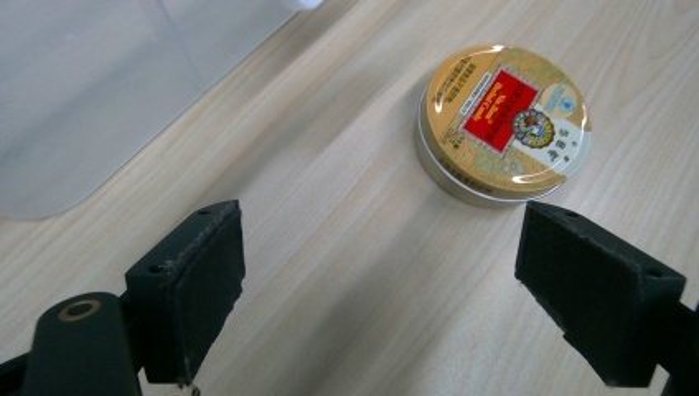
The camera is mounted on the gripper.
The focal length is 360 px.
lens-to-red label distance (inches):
5.9
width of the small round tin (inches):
2.8
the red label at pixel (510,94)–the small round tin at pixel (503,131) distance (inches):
0.7
